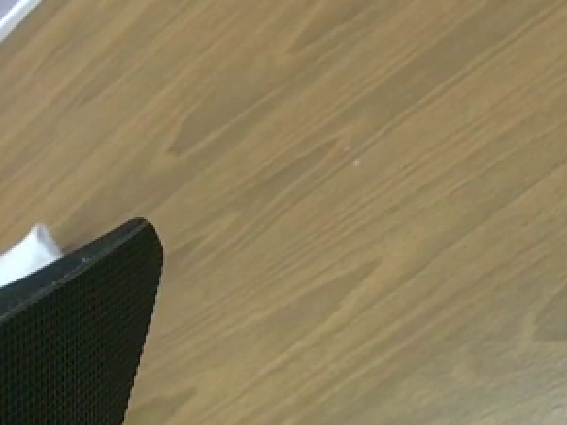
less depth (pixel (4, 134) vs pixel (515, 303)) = pixel (515, 303)
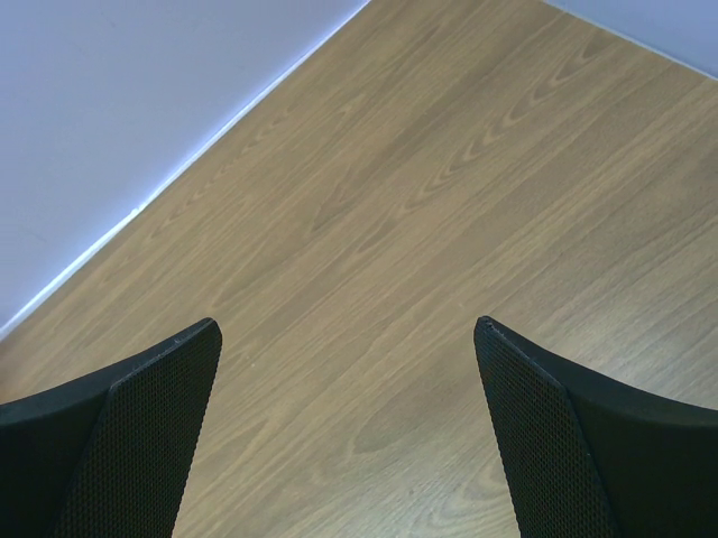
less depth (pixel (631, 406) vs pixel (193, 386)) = pixel (631, 406)
